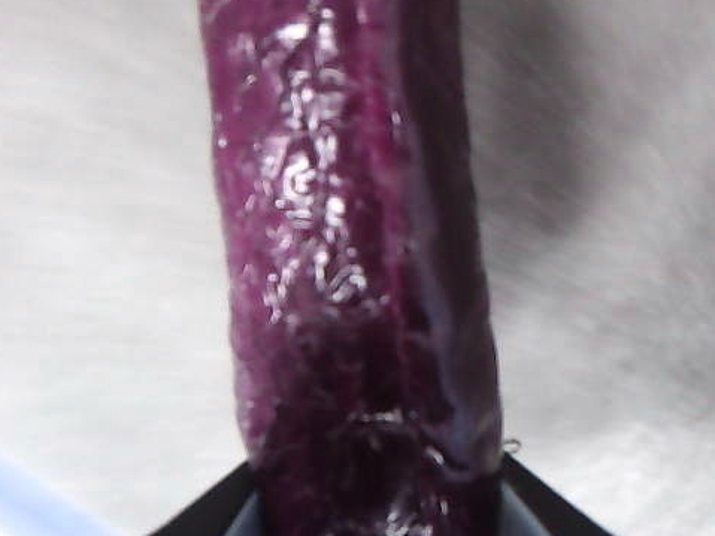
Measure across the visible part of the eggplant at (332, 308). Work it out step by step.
Real size: about 3.8 cm
Opposite edges: (231, 318), (487, 294)
Apparent size = sqrt((487 - 231)^2 + (318 - 294)^2) = 257 px
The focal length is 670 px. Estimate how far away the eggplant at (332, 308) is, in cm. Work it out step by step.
Depth = focal length * real size / apparent size = 670 * 3.8 / 257 = 9.9 cm
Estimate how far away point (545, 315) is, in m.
0.15
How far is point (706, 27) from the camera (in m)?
0.12
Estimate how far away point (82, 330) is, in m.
0.18
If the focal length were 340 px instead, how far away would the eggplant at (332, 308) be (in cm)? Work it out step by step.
Depth = focal length * real size / apparent size = 340 * 3.8 / 257 = 5.0 cm
